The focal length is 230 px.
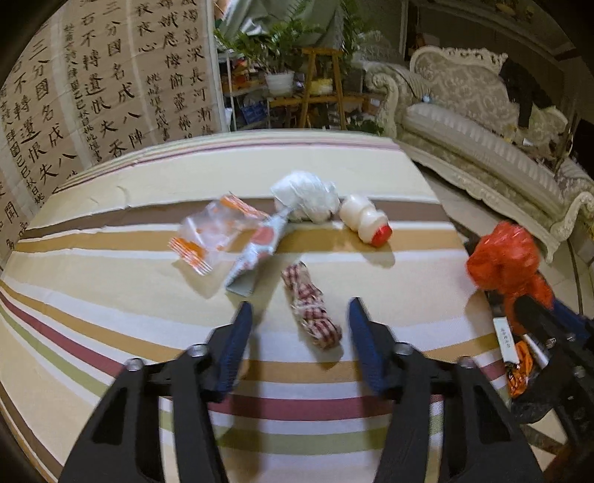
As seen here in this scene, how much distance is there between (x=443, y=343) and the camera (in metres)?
0.11

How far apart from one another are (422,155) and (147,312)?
5.311 feet

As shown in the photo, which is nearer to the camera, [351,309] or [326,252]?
[351,309]

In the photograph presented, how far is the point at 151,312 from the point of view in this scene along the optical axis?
129 millimetres

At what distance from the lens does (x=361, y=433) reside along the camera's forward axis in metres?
0.09

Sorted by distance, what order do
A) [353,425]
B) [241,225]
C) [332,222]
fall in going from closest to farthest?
[353,425] → [241,225] → [332,222]

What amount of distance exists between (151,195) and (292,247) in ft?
0.60

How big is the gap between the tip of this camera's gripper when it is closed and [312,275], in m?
0.03

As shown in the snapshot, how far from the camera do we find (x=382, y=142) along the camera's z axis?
295 mm

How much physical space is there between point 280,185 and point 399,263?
10.5cm

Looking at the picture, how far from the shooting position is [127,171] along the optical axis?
27.0 centimetres

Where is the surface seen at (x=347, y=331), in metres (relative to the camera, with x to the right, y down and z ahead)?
(0.027, 0.047, 0.124)

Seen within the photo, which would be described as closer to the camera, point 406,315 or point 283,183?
point 406,315

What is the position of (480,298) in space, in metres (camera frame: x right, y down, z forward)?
(0.136, 0.037, 0.129)

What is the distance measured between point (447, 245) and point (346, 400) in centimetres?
14.5

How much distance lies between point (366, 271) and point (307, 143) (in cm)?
20.7

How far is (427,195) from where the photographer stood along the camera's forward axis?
20.8 cm

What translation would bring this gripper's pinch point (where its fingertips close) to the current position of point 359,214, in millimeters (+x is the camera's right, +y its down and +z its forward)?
(43, -60, 26)

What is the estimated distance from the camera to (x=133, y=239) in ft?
0.56

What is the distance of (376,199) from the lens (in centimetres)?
20.1

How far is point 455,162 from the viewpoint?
112.9cm

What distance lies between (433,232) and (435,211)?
33mm

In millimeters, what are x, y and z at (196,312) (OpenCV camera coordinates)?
(-66, 40, 131)

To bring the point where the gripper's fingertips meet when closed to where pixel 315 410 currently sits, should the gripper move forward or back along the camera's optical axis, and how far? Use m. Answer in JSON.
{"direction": "back", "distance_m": 0.036}

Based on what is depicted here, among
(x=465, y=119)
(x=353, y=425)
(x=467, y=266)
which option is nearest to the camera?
(x=353, y=425)

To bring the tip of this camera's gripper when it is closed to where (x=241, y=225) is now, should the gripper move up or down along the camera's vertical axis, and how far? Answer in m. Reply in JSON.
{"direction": "up", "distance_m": 0.052}

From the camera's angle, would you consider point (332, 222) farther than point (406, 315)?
Yes
